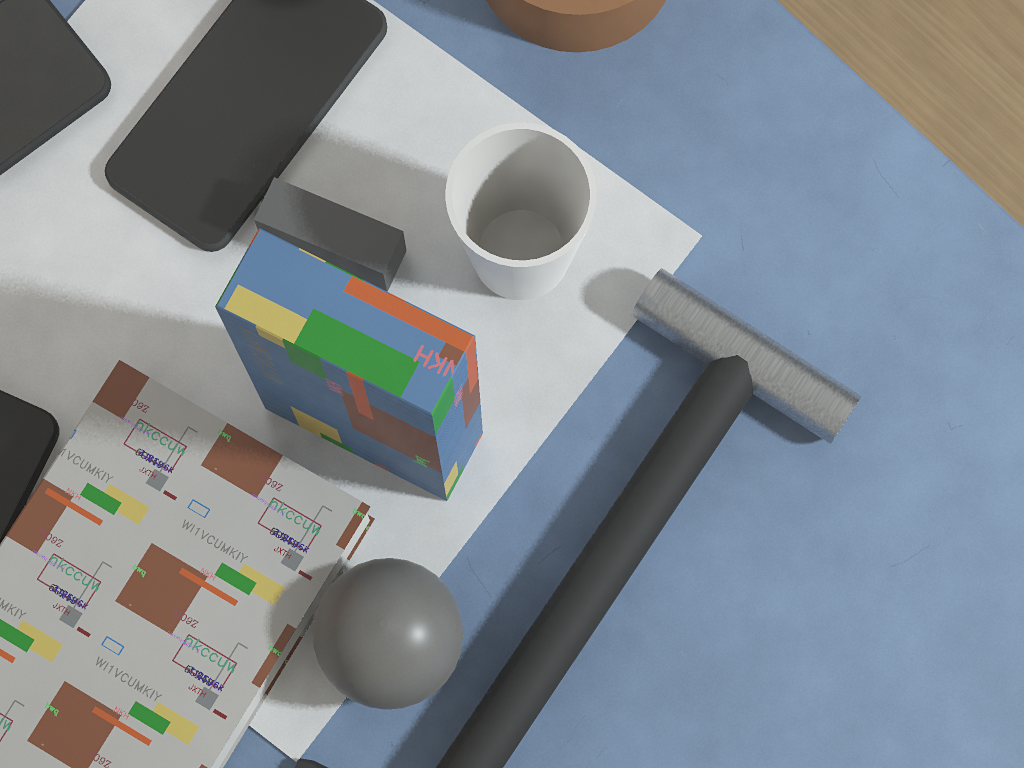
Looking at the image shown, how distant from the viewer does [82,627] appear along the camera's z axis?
1.033 m

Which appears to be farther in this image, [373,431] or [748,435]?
[748,435]

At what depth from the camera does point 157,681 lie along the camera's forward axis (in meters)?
1.027

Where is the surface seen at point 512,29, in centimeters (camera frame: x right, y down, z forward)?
(0.0, -17.2, 113.1)

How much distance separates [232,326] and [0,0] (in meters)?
0.299

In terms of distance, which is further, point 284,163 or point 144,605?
point 284,163

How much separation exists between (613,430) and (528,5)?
0.665 feet

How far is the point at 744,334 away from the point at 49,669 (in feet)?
1.141

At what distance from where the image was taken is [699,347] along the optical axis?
3.521 ft

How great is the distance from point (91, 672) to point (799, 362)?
13.73 inches

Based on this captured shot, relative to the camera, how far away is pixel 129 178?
1106 millimetres

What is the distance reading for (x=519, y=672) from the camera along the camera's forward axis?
1.036 metres

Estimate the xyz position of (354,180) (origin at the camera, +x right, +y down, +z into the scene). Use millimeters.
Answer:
(-75, -97, 1114)

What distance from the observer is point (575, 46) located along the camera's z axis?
3.685 ft

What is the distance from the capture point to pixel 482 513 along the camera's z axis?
3.534ft

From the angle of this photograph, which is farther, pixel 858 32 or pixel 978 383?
pixel 858 32

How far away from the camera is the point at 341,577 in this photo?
1024 millimetres

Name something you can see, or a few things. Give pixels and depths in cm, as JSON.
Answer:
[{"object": "ball", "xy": [387, 633], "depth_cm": 99.8}, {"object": "box", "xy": [355, 363], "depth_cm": 90.2}]
